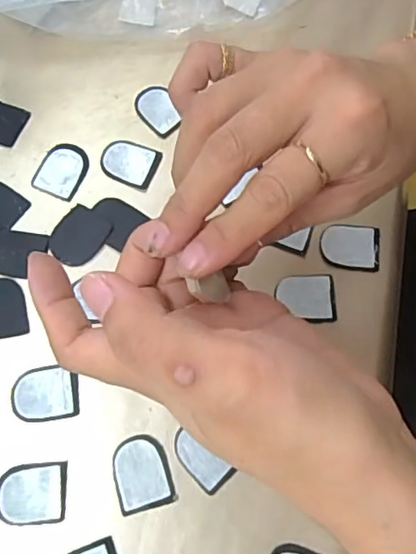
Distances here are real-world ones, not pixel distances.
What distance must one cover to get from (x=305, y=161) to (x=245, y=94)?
0.04 metres

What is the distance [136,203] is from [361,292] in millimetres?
141

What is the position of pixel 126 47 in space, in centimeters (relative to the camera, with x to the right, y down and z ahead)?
(-5.5, -15.4, 34.5)

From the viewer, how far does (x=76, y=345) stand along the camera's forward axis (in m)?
0.20

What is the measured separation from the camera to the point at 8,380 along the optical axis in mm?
297

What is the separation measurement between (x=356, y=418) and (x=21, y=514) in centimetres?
19.6

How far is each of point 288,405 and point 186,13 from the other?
0.29m

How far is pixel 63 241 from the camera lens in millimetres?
316

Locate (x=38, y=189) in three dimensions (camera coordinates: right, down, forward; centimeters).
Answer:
(-10.2, -5.4, 32.2)

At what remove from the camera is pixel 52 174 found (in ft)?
1.06

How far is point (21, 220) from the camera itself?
1.041 feet

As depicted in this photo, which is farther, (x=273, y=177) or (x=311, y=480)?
(x=273, y=177)

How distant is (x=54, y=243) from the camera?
31.6cm

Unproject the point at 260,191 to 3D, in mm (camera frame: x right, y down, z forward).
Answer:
(18, -31, 191)

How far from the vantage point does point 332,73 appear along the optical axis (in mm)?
190

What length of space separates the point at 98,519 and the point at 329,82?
0.23 meters

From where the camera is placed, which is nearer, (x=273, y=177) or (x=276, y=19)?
(x=273, y=177)

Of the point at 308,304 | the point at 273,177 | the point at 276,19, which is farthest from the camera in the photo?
the point at 276,19

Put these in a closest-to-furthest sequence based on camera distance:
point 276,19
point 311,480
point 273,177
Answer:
point 311,480 < point 273,177 < point 276,19

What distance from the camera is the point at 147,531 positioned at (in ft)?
0.94

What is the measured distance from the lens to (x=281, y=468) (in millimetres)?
163

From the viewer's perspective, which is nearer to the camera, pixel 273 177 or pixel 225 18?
pixel 273 177

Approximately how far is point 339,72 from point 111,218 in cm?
17.1
